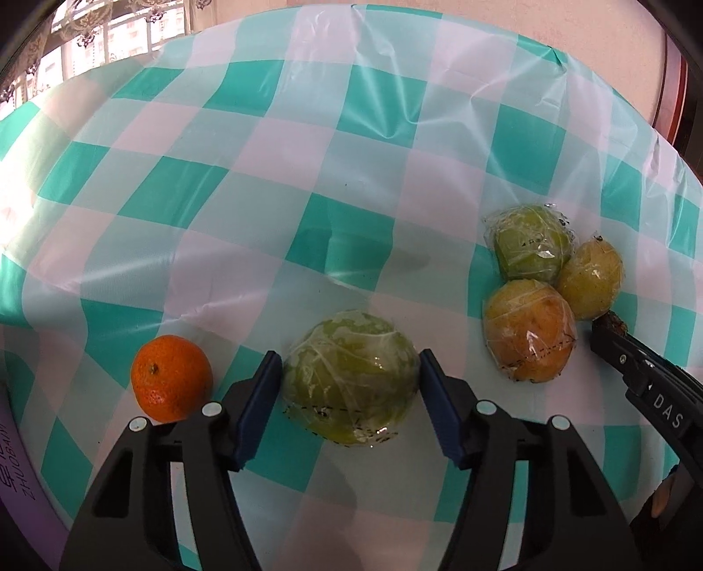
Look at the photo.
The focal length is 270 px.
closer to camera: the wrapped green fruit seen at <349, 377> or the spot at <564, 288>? the wrapped green fruit seen at <349, 377>
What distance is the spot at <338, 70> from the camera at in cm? 15.0 centimeters
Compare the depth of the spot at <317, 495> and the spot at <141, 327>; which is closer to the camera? the spot at <317, 495>
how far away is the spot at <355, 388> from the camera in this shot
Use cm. 9.0 centimeters
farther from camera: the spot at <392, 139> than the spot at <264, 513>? yes
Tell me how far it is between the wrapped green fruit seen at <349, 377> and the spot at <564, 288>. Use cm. 13.9 centimeters
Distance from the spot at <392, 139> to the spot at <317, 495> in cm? 21.2 centimeters
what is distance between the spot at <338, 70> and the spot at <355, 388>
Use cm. 20.2 centimeters
